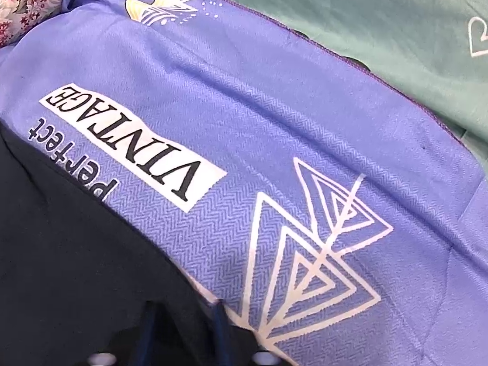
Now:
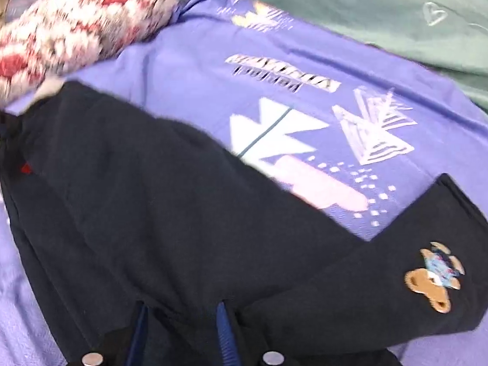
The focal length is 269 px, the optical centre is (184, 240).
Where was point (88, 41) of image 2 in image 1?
out of view
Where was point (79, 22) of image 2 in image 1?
out of view
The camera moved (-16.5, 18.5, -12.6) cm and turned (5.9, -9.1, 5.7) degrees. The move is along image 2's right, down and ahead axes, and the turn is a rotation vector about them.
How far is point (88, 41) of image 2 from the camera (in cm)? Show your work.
Match in image 1: out of view, so can't triangulate
Depth ≈ 39.9 cm
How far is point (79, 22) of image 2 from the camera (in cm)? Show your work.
Match in image 1: out of view, so can't triangulate
Depth ≈ 37.6 cm
